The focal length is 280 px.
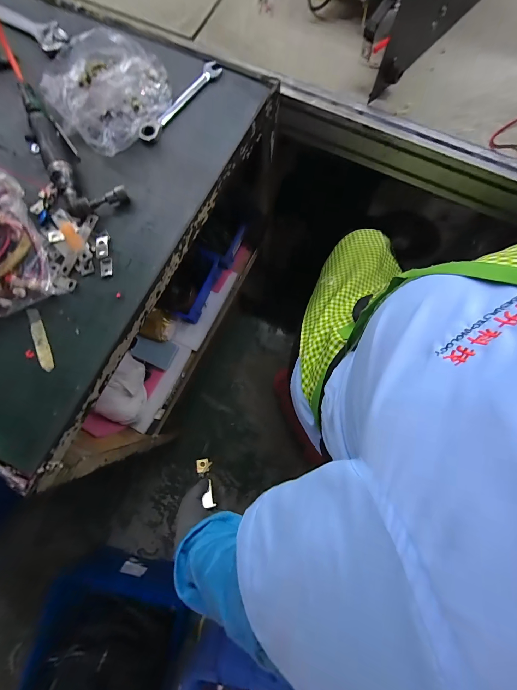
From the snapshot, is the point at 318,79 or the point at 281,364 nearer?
the point at 318,79

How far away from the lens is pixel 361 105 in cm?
50.6

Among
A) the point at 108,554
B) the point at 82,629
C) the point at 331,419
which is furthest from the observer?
the point at 108,554

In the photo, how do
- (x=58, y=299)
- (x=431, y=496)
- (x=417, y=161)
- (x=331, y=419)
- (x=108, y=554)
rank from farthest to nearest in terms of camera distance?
1. (x=108, y=554)
2. (x=417, y=161)
3. (x=58, y=299)
4. (x=331, y=419)
5. (x=431, y=496)

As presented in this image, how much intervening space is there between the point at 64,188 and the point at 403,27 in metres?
0.611

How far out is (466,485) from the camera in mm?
99

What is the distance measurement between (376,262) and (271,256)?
0.597m

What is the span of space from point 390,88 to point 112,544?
1.540 m

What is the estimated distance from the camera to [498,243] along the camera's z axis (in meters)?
0.939

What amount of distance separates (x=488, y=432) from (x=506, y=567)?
44 mm

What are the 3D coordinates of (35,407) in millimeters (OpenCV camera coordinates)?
(-329, 92, 411)

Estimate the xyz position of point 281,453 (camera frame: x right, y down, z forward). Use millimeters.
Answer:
(91, 434, 1113)

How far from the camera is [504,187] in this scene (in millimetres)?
487

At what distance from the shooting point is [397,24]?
17.53 inches

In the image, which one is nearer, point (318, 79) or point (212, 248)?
point (318, 79)

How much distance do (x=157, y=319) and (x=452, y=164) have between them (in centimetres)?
72.9

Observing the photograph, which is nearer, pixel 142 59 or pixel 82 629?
pixel 142 59

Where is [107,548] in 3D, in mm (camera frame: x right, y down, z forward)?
(-561, 754, 1031)

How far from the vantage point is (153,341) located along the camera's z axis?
2.646 feet

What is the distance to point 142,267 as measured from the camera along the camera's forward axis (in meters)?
0.446

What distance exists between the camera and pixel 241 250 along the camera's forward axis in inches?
34.55

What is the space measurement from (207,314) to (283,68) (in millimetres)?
583

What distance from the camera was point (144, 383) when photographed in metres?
0.797
